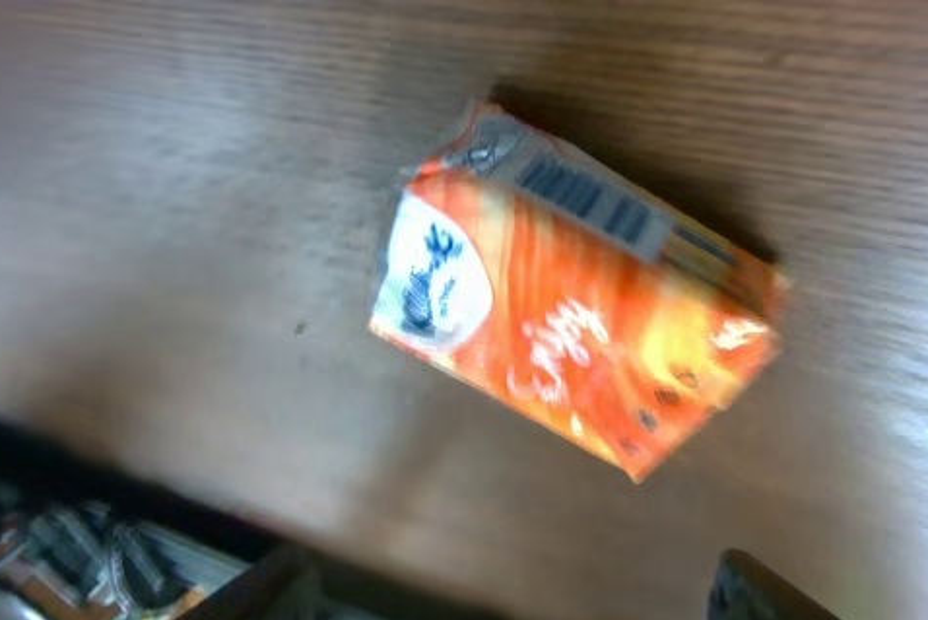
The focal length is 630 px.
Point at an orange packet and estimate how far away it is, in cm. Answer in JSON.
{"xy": [563, 292], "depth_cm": 12.2}
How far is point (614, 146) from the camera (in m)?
0.129
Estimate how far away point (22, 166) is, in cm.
21.6
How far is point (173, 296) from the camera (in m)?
0.229
